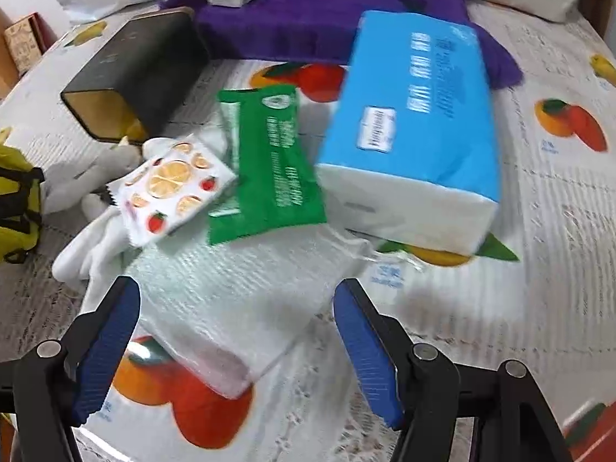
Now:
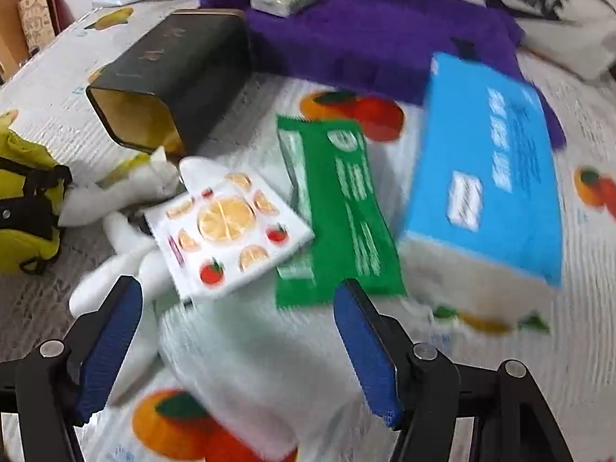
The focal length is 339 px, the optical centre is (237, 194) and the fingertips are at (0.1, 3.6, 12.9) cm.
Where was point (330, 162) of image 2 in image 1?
[262, 121]
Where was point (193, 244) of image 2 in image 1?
[143, 202]
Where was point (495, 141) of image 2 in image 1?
[414, 75]
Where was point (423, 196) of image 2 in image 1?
[336, 132]
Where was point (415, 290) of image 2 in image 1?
[344, 221]
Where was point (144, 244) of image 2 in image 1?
[108, 211]
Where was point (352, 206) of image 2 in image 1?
[279, 153]
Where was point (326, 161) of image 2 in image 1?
[260, 120]
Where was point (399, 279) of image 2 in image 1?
[321, 209]
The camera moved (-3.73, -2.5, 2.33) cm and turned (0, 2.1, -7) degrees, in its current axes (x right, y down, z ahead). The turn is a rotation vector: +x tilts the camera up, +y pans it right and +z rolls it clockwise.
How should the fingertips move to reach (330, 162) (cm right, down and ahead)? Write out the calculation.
In image 1: (262, 121)
Lens distortion: small
With the camera's turn undone = (262, 121) rotated by (0, -2.1, 7) degrees = (258, 124)
Disparity in x = 258 - 330 = -72 px
Pixels from centre = 258 - 237 = 21 px
Depth = (focal length * move right - pixels from centre * move ahead) / disparity = (339 * (-3.73) - 21 * 2.33) / (-72) = (-1264.47 - 48.93) / (-72) = -1313.4 / (-72) = 18.2 cm
Right of the camera ≈ 5.2 cm
Down from the camera ≈ -1.8 cm
From the fingertips = (right, down, depth) - fingertips = (5.2, -1.8, 18.2) - (0.1, 3.6, 12.9) = (5.1, -5.4, 5.3) cm
Between the fingers? no
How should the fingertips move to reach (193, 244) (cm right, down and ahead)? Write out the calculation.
In image 1: (143, 202)
Lens distortion: small
With the camera's turn undone = (143, 202) rotated by (0, -2.1, 7) degrees = (129, 190)
Disparity in x = 129 - 193 = -64 px
Pixels from centre = 129 - 237 = -108 px
Depth = (focal length * move right - pixels from centre * move ahead) / disparity = (339 * (-3.73) - (-108) * 2.33) / (-64) = (-1264.47 - (-251.64)) / (-64) = -1012.83 / (-64) = 15.8 cm
Right of the camera = (x - centre x) * depth / focal length = (193 - 237) * 15.8 / 339 = -2.1 cm
Down from the camera = (y - centre y) * depth / focal length = (244 - 194) * 15.8 / 339 = 2.3 cm
From the fingertips = (right, down, depth) - fingertips = (-2.1, 2.3, 15.8) - (0.1, 3.6, 12.9) = (-2.2, -1.3, 2.9) cm
Between the fingers? no
